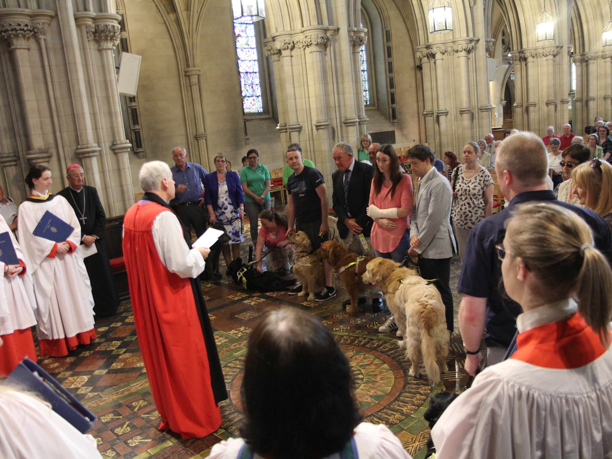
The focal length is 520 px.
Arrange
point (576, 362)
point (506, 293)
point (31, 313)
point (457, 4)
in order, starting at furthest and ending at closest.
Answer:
point (457, 4) → point (31, 313) → point (506, 293) → point (576, 362)

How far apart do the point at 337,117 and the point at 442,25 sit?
136 inches

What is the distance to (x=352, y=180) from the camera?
5.76m

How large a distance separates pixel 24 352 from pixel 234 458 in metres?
4.23

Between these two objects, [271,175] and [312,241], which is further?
[271,175]

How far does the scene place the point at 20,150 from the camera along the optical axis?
21.6 ft

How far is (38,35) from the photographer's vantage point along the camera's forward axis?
20.9 ft

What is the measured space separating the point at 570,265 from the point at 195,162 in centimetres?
1453

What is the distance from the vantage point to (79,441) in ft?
4.94

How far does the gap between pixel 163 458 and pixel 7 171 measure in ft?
16.0

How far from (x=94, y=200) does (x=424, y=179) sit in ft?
12.3

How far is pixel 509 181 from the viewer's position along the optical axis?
2304 mm

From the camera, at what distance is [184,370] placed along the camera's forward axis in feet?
11.2

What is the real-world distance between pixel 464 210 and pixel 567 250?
403cm

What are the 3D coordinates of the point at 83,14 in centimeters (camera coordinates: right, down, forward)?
(-287, -277, 669)

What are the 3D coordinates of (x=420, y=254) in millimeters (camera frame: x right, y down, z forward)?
(1014, 223, 4652)

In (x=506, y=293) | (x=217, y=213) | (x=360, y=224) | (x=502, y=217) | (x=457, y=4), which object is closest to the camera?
(x=506, y=293)

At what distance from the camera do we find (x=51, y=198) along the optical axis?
516cm

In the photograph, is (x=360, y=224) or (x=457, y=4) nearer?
(x=360, y=224)

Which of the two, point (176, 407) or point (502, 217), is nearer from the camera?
point (502, 217)

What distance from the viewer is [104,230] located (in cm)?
678

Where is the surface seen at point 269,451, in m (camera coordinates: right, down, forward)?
(-0.08, 0.46, 1.09)

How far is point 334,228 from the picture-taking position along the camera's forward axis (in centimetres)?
730
